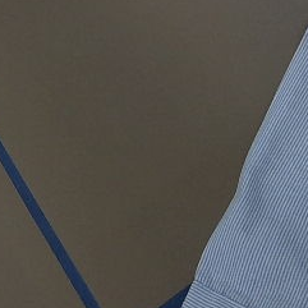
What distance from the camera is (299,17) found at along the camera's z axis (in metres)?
0.546

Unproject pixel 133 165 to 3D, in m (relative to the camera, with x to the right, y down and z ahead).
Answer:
(-0.018, 0.010, 0.533)

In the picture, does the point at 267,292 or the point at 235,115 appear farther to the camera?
the point at 235,115

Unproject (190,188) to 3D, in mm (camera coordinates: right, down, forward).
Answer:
(32, 29, 518)

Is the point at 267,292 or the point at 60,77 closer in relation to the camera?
the point at 267,292

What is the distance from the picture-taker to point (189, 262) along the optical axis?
1.644 ft

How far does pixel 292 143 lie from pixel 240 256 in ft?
0.342

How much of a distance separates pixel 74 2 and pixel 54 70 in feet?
0.258

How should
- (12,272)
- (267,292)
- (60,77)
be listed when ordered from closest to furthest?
(267,292) < (12,272) < (60,77)

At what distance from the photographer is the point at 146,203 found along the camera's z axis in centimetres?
52.1

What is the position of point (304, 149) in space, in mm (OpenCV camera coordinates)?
(126, -5, 507)

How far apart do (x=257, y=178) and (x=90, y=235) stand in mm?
151

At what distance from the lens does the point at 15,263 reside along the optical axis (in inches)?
20.70

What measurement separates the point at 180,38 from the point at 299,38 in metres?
0.109

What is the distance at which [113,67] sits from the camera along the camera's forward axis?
0.566 metres

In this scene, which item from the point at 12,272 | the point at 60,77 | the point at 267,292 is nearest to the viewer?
the point at 267,292

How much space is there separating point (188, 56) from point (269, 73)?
0.076m

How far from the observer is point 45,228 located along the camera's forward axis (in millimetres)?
531

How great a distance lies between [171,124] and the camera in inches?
21.17

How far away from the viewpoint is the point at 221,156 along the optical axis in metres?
0.521

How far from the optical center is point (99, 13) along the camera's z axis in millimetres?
587

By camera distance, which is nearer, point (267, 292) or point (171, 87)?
point (267, 292)

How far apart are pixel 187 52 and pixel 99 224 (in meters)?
0.178
